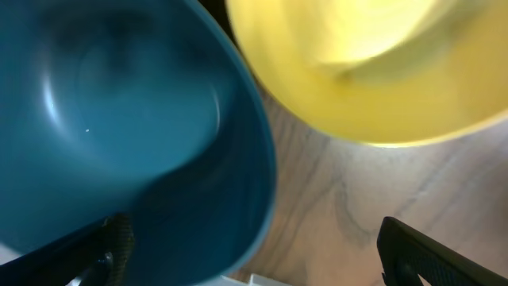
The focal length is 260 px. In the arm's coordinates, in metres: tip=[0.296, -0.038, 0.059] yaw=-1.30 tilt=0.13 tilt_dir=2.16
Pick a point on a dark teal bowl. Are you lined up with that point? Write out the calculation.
Dark teal bowl: pixel (136, 138)
Spot straight below the gripper: (256, 201)
Offset right in the image ≈ -0.085 m
Offset up in the image ≈ 0.000 m
Image right, in the arm's axes = (cos(yaw), sin(yaw)) = (cos(-1.30), sin(-1.30)) = (0.267, -0.964)
Image up, in the arm's axes = (-sin(yaw), cos(yaw)) = (0.964, 0.267)
Move = offset right × image right + offset up × image up = -0.085 × (0.267, -0.964) + 0.000 × (0.964, 0.267) = (-0.023, 0.082) m
New position = tip + move = (0.296, -0.038) + (-0.023, 0.082) = (0.273, 0.044) m
Distance to move = √((-0.023)² + 0.082²) = 0.085 m
Lined up (within 0.02 m)? 0.085 ≥ 0.02, so no
